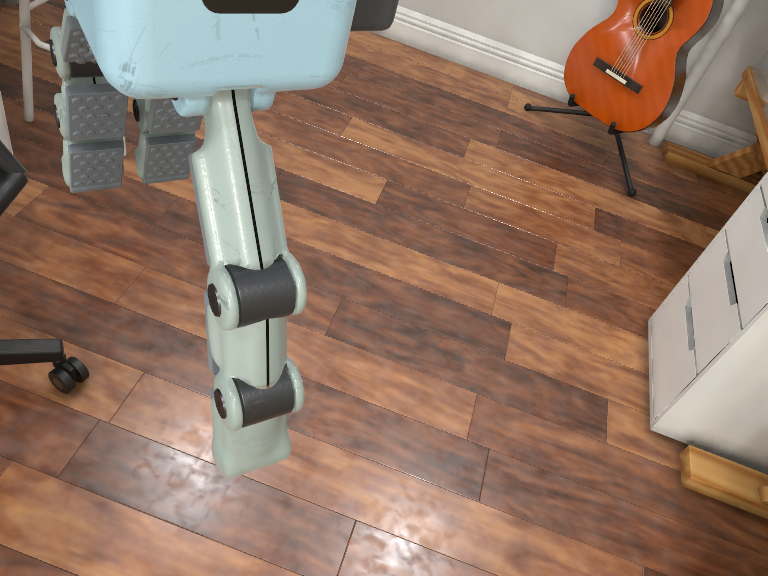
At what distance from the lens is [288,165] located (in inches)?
72.39

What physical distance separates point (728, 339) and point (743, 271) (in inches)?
5.90

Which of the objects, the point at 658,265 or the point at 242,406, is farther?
the point at 658,265

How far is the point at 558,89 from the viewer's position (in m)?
2.47

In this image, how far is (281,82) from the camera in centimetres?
13.9

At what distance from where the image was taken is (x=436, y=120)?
7.186 feet

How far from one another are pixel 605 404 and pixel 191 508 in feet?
3.04

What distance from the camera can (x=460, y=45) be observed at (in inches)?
97.01

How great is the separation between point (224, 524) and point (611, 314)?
3.643ft

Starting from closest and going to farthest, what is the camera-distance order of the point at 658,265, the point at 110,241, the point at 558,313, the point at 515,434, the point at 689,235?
the point at 515,434 → the point at 110,241 → the point at 558,313 → the point at 658,265 → the point at 689,235

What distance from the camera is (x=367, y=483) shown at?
1237 millimetres

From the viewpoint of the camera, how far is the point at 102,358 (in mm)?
1286

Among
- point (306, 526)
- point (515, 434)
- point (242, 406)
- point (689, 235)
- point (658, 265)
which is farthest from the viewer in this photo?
point (689, 235)

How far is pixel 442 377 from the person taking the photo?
1.45 m

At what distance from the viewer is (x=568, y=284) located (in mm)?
1772

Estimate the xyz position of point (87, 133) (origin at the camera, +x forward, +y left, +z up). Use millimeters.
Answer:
(218, 98, 51)

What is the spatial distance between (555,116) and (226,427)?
242.9 centimetres

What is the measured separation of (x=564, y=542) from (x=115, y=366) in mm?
925

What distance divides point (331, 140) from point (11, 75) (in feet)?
2.94

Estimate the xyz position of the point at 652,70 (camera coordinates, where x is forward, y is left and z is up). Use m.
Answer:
(2.005, -0.817, 0.661)

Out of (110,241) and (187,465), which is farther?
(110,241)

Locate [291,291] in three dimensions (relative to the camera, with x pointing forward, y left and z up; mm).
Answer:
(150, 21, -1)

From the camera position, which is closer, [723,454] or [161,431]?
[161,431]
